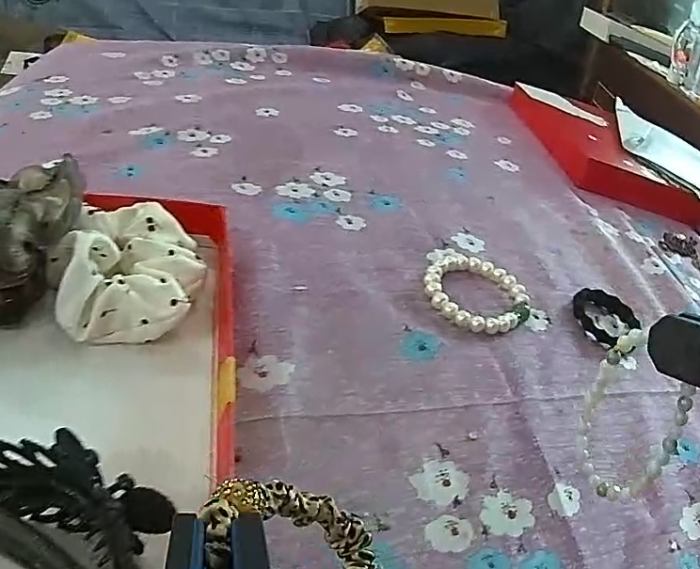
The distance from the camera to the surface at (585, 501) is 24.4 centimeters.
Of the surface at (442, 295) and the surface at (643, 504), the more distant from the viewpoint is the surface at (442, 295).
The distance of the surface at (382, 520) from the surface at (442, 295) is about 15.4 centimeters.
The distance from the camera to the surface at (290, 131) is 50.3 centimeters.
Seen from the camera, the surface at (382, 520) lies at a depth of 21.4 centimeters.
The surface at (643, 504) lies at a distance from the surface at (134, 560) of about 24.0 centimeters.
